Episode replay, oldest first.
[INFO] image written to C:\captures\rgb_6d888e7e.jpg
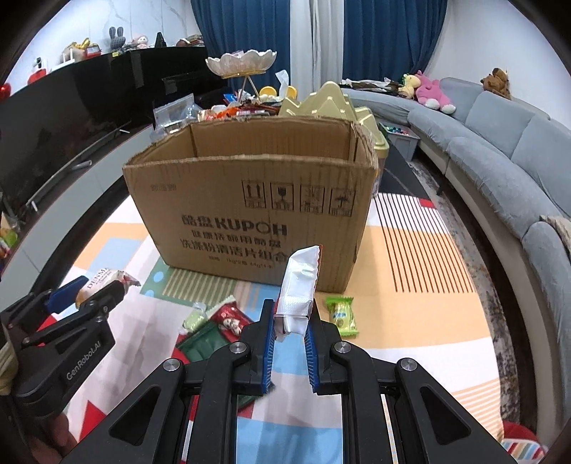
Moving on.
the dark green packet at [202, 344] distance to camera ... 189 mm
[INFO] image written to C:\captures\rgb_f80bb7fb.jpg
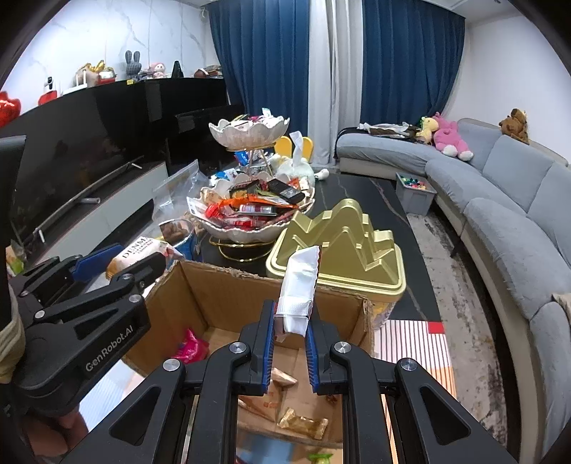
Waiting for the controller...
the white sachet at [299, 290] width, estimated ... 16 mm
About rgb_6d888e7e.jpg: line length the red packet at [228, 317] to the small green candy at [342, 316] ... 111 mm
